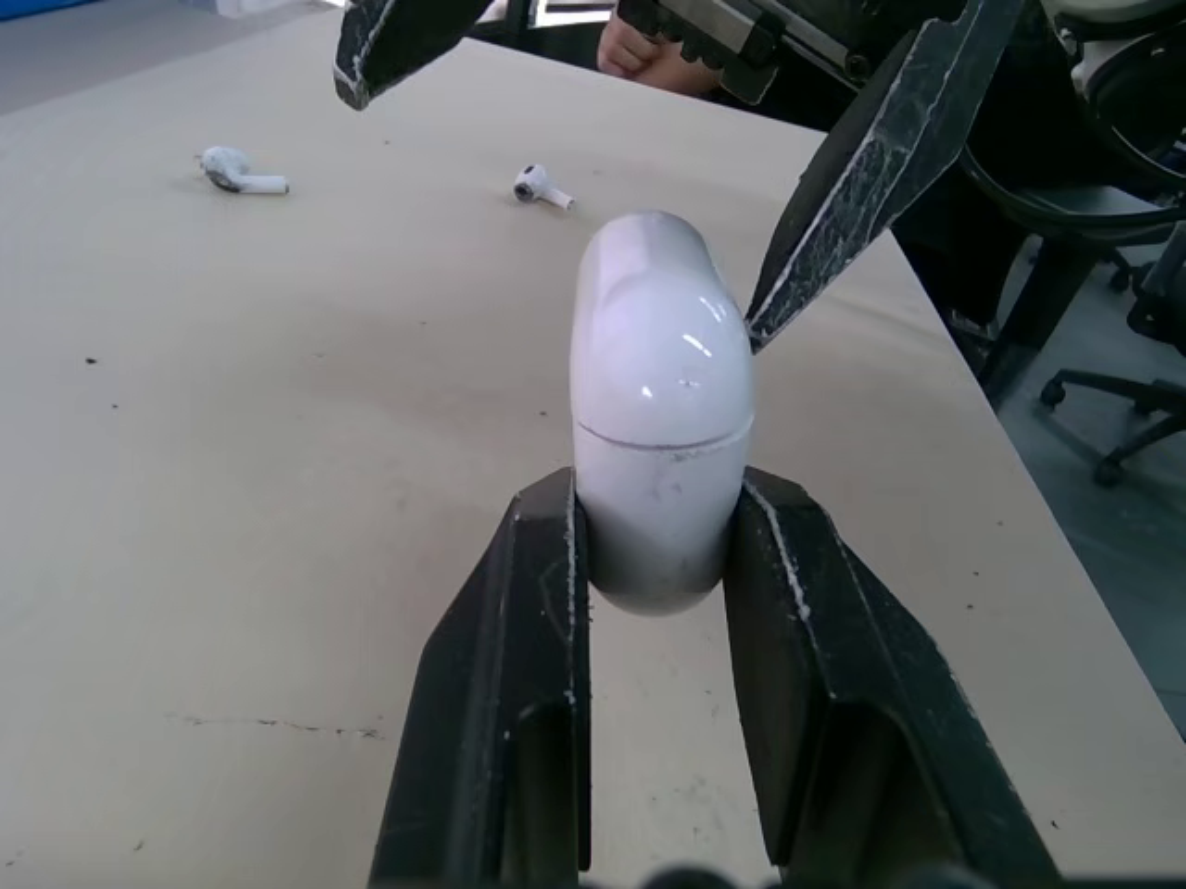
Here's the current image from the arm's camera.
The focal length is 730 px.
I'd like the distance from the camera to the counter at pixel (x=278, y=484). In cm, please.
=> about 15.7 centimetres
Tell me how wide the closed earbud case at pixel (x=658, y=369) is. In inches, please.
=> about 0.8 inches
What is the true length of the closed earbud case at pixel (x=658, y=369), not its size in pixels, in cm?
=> about 5.0 centimetres
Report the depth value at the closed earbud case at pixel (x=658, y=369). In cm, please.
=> about 7.3 centimetres
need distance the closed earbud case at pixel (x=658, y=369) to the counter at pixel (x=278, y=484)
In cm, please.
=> about 11.4 centimetres
